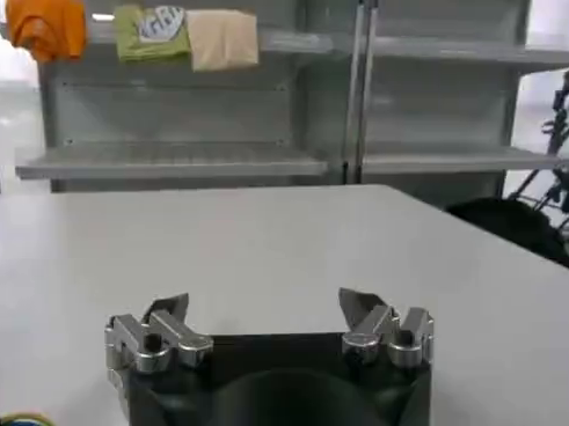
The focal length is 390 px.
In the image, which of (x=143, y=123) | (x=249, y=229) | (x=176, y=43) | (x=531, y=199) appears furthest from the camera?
(x=531, y=199)

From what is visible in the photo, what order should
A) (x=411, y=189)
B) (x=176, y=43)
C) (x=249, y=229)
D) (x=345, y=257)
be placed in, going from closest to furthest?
(x=345, y=257), (x=249, y=229), (x=176, y=43), (x=411, y=189)

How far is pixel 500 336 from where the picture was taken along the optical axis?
0.892ft

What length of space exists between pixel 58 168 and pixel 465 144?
1597mm

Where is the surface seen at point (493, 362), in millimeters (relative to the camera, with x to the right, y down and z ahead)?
(129, 93, 244)

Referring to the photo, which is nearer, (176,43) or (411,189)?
(176,43)

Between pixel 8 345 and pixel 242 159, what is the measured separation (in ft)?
3.45

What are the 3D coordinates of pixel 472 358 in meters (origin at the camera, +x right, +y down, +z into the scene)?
(0.118, 0.092, 0.248)

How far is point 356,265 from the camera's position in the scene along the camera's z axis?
37.2 cm

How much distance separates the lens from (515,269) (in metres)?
0.38

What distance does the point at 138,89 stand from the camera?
1.39m

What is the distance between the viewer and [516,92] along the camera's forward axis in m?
1.76

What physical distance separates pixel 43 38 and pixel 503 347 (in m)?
1.14

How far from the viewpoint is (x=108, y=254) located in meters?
0.36

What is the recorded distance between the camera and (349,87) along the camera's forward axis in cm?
108.9

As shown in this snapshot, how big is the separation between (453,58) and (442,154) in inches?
13.56

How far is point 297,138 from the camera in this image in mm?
1551

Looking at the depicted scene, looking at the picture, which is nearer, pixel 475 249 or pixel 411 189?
pixel 475 249

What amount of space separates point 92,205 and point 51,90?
41.47 inches

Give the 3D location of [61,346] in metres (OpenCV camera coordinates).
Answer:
(-0.139, 0.084, 0.228)

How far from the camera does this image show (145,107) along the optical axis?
140.8cm

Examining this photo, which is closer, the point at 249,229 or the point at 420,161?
the point at 249,229

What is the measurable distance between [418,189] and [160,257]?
5.176 feet
